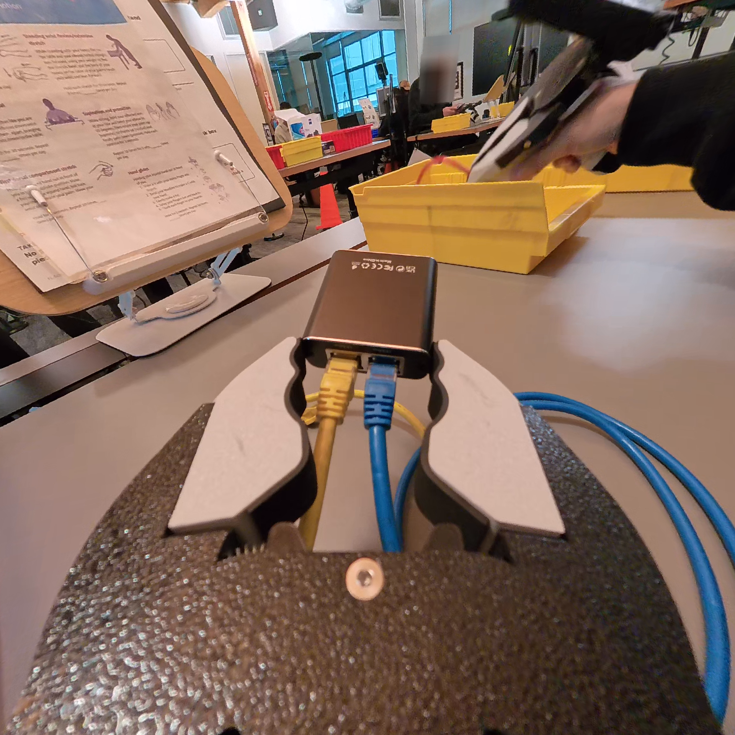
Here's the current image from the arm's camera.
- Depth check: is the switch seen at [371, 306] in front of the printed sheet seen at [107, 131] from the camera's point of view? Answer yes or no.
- yes
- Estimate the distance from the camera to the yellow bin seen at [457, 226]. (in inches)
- It's about 15.5 inches away.
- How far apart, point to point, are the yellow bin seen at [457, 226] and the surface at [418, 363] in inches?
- My estimate is 13.3 inches.
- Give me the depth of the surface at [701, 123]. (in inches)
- Looks like 9.1 inches.
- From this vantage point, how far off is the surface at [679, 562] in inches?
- Somewhere near 5.5 inches.
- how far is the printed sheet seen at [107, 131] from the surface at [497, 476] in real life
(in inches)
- I get 18.6 inches.
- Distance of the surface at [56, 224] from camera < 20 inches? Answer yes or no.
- yes
